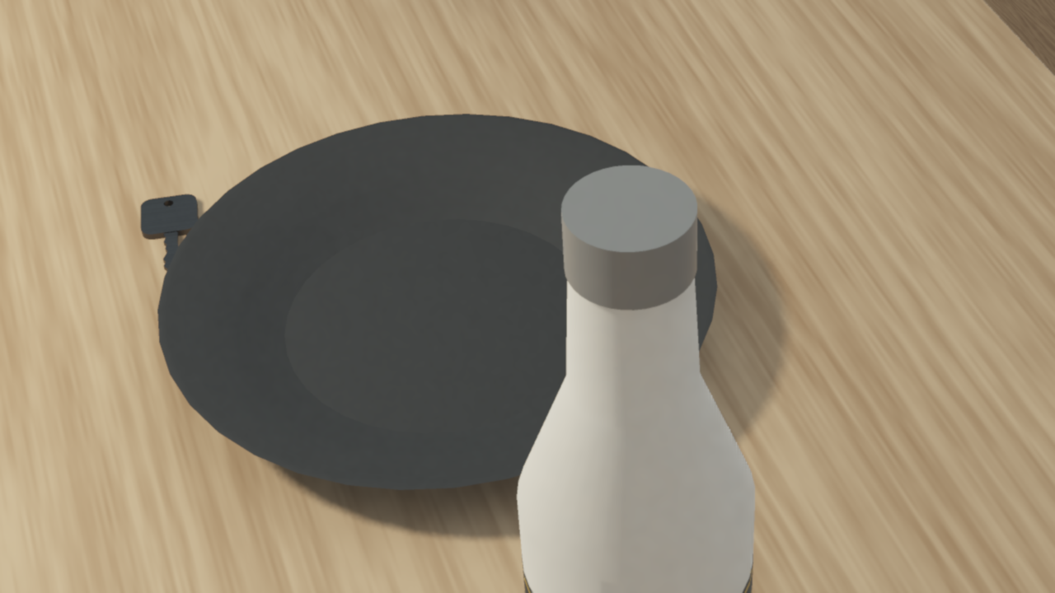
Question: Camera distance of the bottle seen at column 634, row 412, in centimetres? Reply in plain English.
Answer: Its depth is about 44.9 centimetres.

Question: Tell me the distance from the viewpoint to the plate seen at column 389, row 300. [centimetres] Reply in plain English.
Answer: 74.9 centimetres from the camera.

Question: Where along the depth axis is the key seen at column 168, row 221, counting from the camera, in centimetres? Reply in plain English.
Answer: 79.4 centimetres or so.

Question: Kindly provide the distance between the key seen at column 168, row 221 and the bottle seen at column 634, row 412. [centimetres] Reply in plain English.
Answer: Just about 39.0 centimetres.

